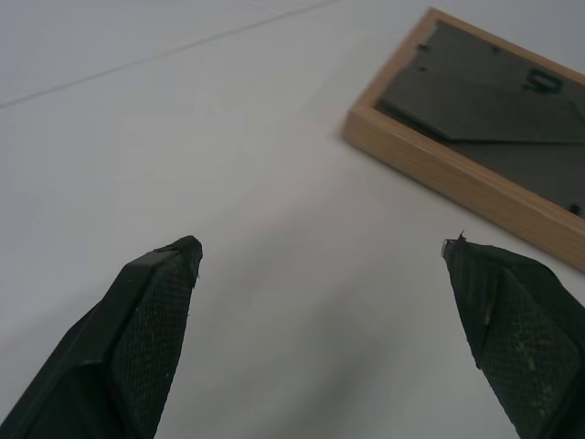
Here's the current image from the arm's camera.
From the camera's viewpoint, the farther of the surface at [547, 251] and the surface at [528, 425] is the surface at [547, 251].
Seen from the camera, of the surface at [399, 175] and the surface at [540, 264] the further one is the surface at [399, 175].
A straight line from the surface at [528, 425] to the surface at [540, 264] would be 3.0 cm long.
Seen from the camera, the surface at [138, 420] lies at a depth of 6.4 cm.
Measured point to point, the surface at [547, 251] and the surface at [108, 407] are 21.2 cm apart.
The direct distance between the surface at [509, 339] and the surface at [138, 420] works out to 7.2 cm.
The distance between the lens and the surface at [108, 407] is 6.1 cm.
